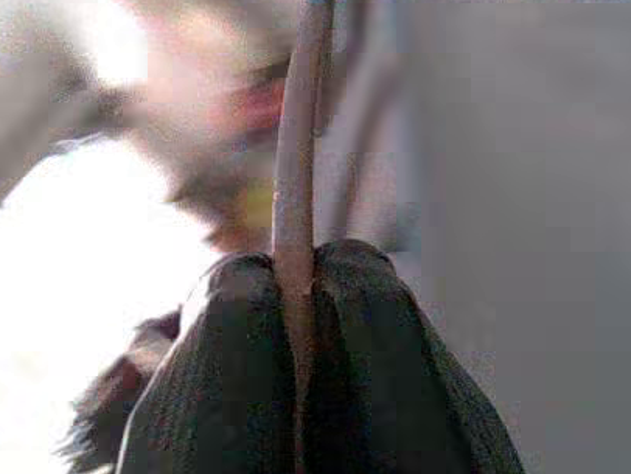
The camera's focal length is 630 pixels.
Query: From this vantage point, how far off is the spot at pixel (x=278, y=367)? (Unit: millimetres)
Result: 70 mm.
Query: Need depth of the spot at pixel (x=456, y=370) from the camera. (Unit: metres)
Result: 0.067 m.
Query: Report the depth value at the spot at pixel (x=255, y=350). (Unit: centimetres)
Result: 6.7 cm.
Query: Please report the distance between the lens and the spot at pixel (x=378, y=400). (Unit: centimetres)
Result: 6.3 cm.
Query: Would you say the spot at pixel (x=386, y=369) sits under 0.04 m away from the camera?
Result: Nope.
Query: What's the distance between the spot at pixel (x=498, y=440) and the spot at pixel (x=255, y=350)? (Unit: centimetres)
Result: 2.6 cm.
